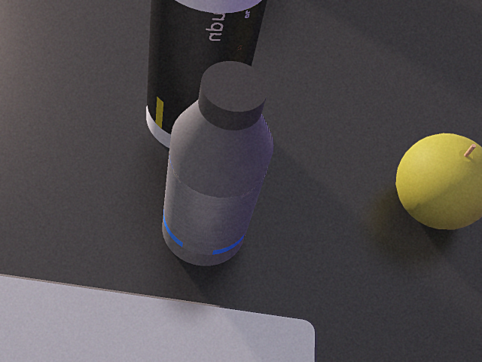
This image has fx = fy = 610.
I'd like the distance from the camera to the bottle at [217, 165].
283 millimeters.
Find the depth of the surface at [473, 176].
361 millimeters.
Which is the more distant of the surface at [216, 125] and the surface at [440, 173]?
The surface at [440, 173].
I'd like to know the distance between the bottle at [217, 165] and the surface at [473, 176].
169 millimeters.
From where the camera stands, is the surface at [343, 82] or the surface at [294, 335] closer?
The surface at [294, 335].
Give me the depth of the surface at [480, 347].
361 millimeters.
